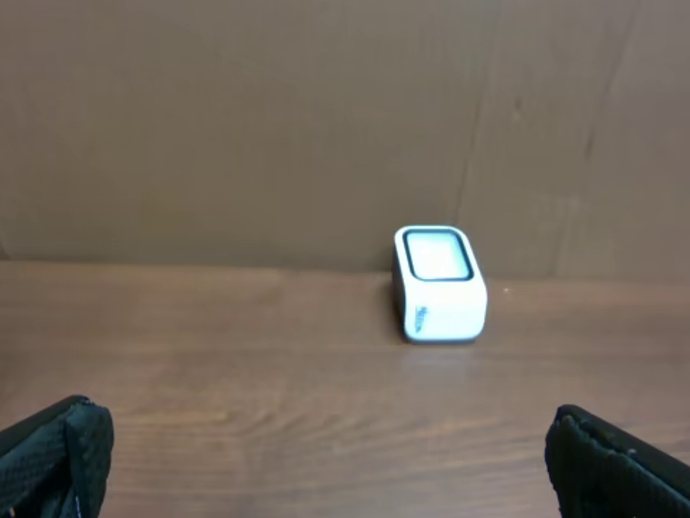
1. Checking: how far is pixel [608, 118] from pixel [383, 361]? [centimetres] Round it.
39 centimetres
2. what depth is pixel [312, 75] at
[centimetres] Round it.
53 centimetres
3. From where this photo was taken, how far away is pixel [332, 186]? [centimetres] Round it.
60 centimetres
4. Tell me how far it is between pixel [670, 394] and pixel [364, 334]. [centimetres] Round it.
31 centimetres
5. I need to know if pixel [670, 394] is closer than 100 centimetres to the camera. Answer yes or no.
Yes
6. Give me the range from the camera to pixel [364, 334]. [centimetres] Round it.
53 centimetres
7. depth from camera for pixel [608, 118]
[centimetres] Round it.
55 centimetres
